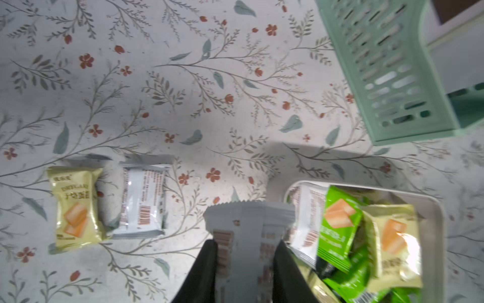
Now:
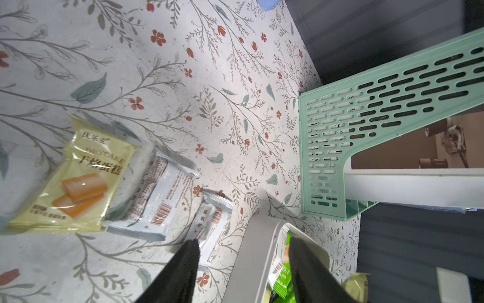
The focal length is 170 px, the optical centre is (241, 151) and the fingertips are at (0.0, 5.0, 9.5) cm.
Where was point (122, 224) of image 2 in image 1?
[121, 230]
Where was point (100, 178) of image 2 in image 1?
[81, 205]
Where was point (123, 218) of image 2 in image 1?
[118, 226]
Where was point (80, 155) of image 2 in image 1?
[64, 194]
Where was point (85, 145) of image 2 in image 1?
[60, 186]
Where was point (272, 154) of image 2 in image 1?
[278, 91]
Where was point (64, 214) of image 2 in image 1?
[73, 236]
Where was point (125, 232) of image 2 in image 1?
[126, 235]
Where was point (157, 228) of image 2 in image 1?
[150, 226]
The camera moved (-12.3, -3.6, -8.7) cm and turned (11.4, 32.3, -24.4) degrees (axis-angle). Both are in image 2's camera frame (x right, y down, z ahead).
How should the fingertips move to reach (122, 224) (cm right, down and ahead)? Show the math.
In image 1: (121, 230)
Lens distortion: small
Corrected for the turn = (121, 230) rotated by (-11.4, -32.3, 24.4) degrees = (-353, 232)
Parallax in x = -353 - 122 = -475 px
Pixels from centre = -353 - 241 = -594 px
Depth = (focal length · move right - pixels from centre · move ahead) / parallax = (170 · (-12.3) - (-594) · (-8.7)) / (-475) = (-2091 - 5167.8) / (-475) = -7258.8 / (-475) = 15.3 cm
Right of the camera ≈ -10.7 cm
Down from the camera ≈ 6.2 cm
From the fingertips = (right, down, depth) - fingertips = (-10.7, 6.2, 15.3) - (0.0, 5.0, 9.5) = (-10.7, 1.2, 5.8) cm
Between the fingers? no
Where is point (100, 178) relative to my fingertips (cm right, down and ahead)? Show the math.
In image 1: (81, 205)
Lens distortion: small
Corrected for the turn = (81, 205) rotated by (-11.4, -32.3, 24.4) degrees = (-570, 113)
Parallax in x = -570 - 100 = -670 px
Pixels from centre = -570 - 241 = -811 px
Depth = (focal length · move right - pixels from centre · move ahead) / parallax = (170 · (-12.3) - (-811) · (-8.7)) / (-670) = (-2091 - 7055.7) / (-670) = -9146.7 / (-670) = 13.7 cm
Right of the camera = (x - centre x) · depth / focal length = (100 - 241) · 13.7 / 170 = -11.4 cm
Down from the camera = (y - centre y) · depth / focal length = (178 - 151) · 13.7 / 170 = 2.2 cm
From the fingertips = (right, down, depth) - fingertips = (-11.4, 2.2, 13.7) - (0.0, 5.0, 9.5) = (-11.4, -2.8, 4.2) cm
Between the fingers? no
